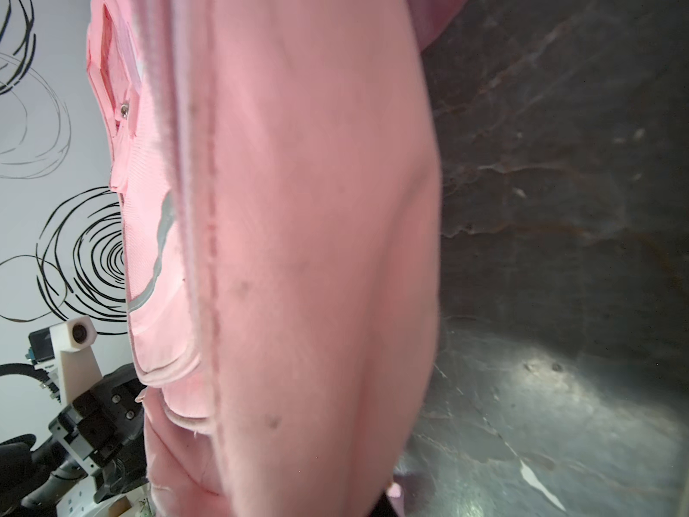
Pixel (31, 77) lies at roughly 0.472m from the camera.
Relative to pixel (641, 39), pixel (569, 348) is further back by 0.023m.
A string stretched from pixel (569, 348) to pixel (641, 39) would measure 0.080m.
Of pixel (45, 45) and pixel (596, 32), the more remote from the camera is pixel (45, 45).
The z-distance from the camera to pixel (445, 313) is 0.128m.
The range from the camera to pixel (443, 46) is 0.108m.
